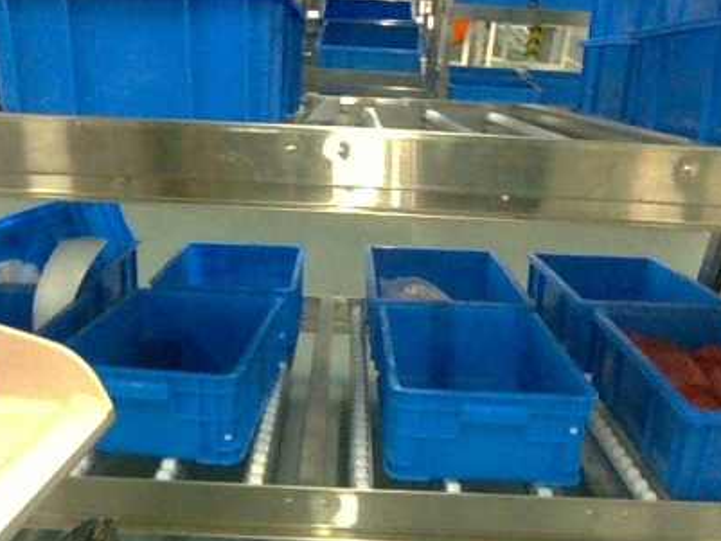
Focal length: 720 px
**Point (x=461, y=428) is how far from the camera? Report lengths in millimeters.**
1085 millimeters

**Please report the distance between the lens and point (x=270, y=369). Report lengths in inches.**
53.7 inches

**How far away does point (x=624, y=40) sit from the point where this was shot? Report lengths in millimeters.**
1366 millimeters

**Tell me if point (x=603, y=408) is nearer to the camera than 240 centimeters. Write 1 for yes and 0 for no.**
1

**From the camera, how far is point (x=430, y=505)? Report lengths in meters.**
1.054 meters

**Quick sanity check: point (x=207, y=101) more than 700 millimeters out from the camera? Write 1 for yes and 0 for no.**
1

